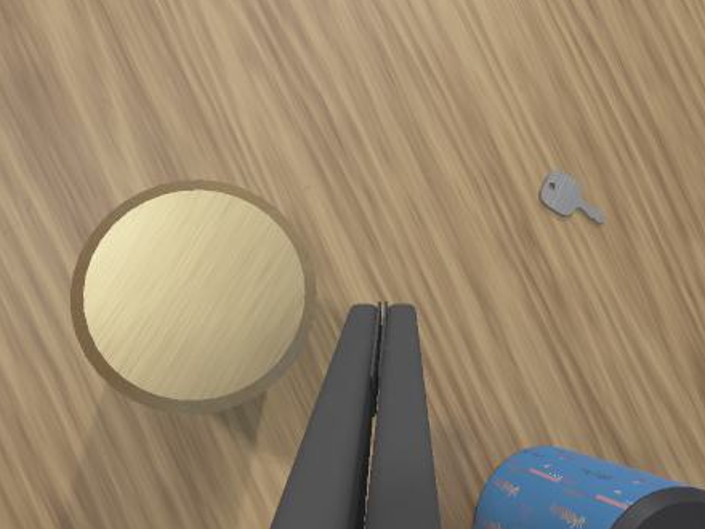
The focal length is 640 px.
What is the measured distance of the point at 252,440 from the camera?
29.8 cm

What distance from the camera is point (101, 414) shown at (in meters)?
0.288

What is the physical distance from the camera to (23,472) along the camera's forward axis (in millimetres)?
280

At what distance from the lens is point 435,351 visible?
0.319m

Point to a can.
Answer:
(193, 297)

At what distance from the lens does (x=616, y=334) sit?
1.114 ft

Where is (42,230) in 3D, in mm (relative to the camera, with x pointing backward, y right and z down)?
(-292, -134, -15)

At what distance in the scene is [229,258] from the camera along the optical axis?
0.606ft

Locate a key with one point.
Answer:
[566, 196]

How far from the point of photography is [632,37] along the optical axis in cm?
36.6

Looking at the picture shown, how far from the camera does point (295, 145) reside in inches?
12.54
